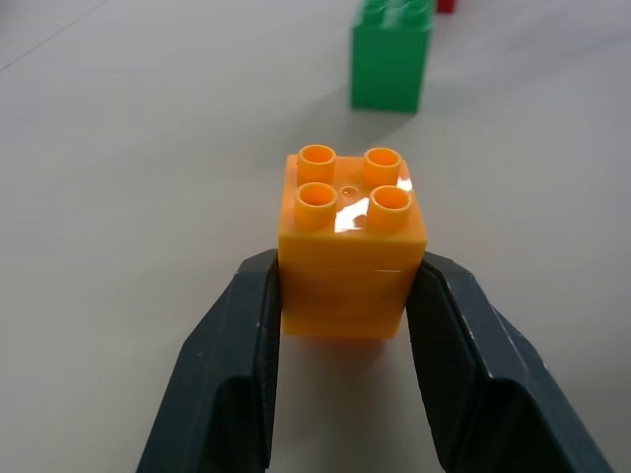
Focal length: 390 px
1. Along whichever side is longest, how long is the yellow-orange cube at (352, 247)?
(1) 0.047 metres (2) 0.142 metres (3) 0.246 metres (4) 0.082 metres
(1) 0.047 metres
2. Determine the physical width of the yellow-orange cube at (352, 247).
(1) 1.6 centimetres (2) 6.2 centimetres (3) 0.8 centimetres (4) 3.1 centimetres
(4) 3.1 centimetres
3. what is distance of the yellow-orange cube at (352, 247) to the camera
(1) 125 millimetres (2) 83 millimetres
(2) 83 millimetres
